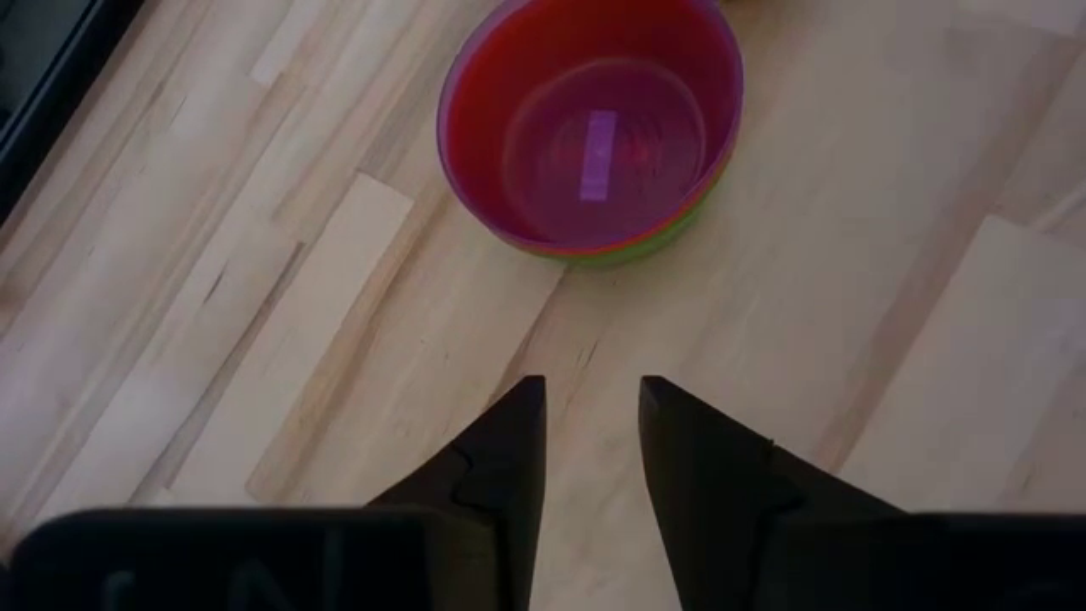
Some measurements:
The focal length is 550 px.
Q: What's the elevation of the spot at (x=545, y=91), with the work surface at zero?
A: 20 mm
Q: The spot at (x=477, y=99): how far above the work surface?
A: 46 mm
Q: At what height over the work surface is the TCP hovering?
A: 134 mm
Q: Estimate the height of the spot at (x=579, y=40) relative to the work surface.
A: 36 mm
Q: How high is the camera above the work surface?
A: 244 mm
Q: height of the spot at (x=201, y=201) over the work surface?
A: 0 mm
